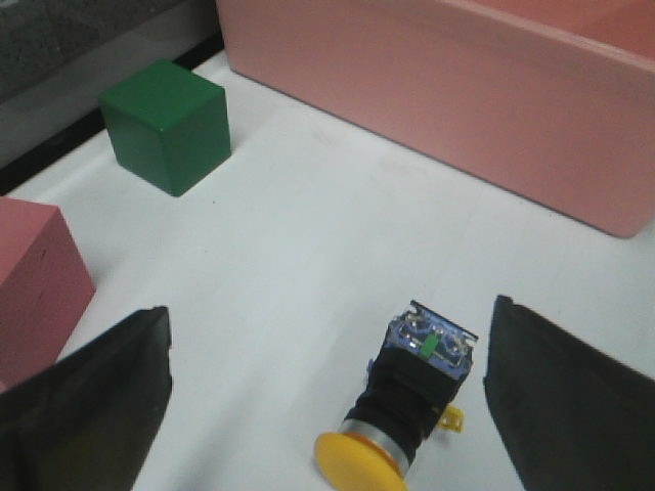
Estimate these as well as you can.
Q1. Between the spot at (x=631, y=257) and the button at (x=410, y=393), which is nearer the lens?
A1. The button at (x=410, y=393)

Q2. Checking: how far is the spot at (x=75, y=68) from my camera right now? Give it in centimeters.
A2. 28.3 centimeters

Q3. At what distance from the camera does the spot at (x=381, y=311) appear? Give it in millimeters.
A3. 252 millimeters

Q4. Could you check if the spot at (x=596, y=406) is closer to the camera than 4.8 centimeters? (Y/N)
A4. N

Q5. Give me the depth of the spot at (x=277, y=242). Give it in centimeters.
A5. 27.5 centimeters

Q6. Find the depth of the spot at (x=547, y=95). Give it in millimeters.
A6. 254 millimeters

